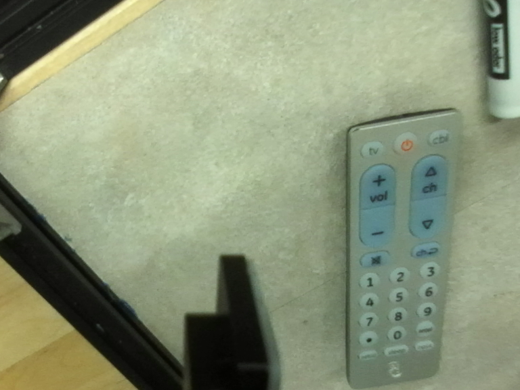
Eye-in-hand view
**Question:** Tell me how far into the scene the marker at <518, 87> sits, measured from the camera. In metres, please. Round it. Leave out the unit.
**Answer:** 0.30

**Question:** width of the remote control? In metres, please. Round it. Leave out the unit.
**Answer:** 0.05

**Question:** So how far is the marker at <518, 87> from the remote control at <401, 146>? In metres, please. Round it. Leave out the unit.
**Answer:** 0.05

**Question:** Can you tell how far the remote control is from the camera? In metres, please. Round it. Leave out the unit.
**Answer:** 0.31

